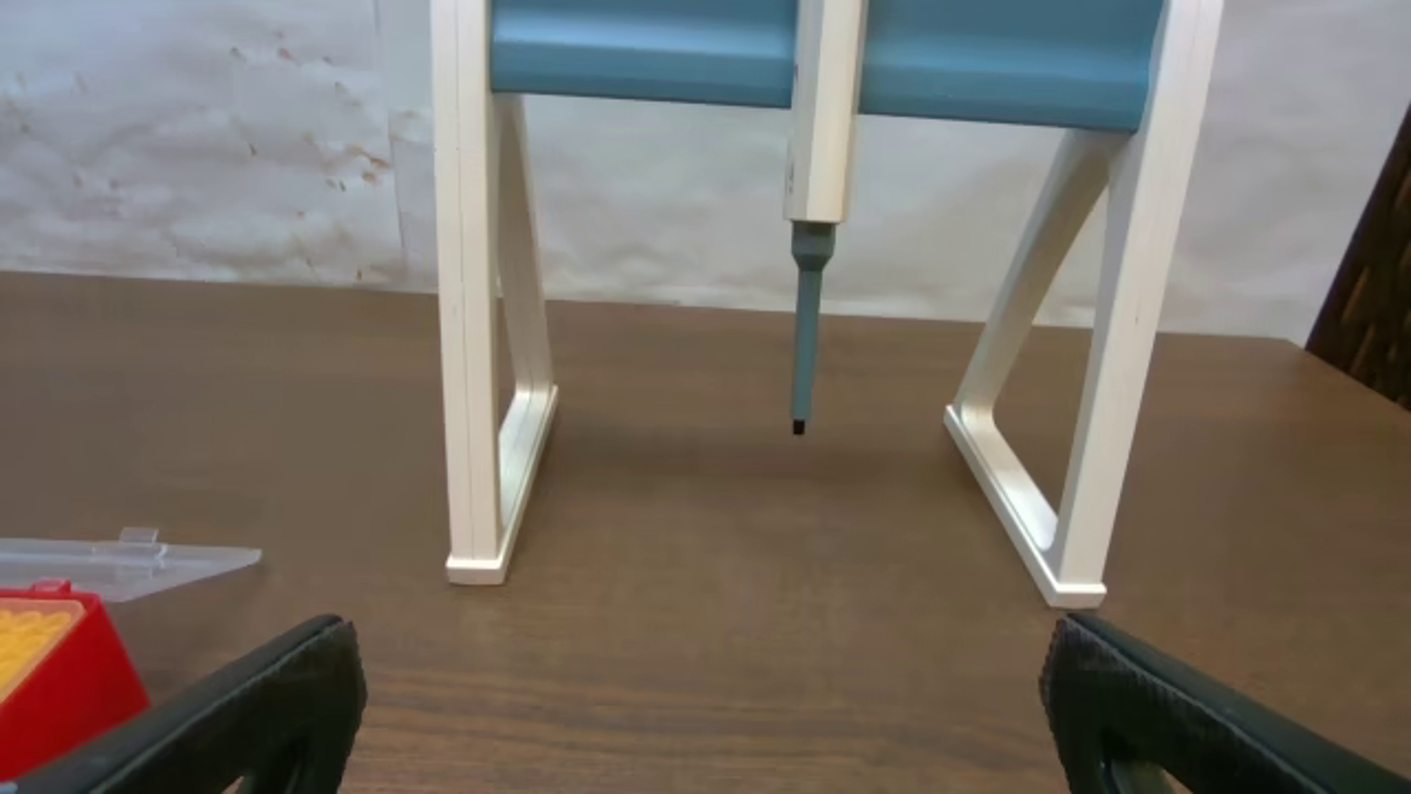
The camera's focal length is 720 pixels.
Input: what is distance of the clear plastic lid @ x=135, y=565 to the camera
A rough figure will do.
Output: 33 cm
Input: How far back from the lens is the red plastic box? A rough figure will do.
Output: 23 cm
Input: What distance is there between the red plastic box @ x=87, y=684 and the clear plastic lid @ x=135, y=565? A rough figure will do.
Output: 12 cm
